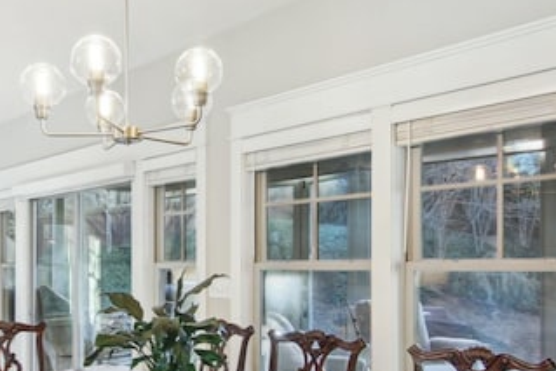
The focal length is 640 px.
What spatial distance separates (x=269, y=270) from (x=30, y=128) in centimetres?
319

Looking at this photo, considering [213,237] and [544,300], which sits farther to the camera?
[213,237]

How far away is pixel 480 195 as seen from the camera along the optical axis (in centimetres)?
298

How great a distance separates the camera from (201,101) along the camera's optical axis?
2.39 meters

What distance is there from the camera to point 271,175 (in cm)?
377

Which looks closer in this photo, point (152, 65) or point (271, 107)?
point (271, 107)

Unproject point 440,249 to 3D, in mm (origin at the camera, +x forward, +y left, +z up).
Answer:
(3081, -733, -305)

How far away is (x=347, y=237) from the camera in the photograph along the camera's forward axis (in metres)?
3.42

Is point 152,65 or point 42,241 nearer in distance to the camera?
point 152,65

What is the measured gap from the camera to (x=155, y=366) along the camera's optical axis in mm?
2113

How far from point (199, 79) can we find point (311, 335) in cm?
118

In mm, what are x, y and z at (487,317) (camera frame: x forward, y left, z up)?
(2938, -904, -589)

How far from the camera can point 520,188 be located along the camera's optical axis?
2866mm

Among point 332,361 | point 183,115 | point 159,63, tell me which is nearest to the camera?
point 183,115

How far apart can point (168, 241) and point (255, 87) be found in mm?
1330

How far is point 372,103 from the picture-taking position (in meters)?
3.24

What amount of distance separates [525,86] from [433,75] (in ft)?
1.31

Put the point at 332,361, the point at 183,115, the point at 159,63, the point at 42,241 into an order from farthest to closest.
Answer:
the point at 42,241, the point at 159,63, the point at 332,361, the point at 183,115

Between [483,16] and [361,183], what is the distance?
0.94m

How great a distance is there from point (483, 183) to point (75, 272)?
3.64 m

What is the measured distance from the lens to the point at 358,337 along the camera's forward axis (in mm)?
3335

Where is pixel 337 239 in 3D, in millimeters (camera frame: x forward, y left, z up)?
(3471, -304, -292)

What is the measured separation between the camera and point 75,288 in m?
5.33
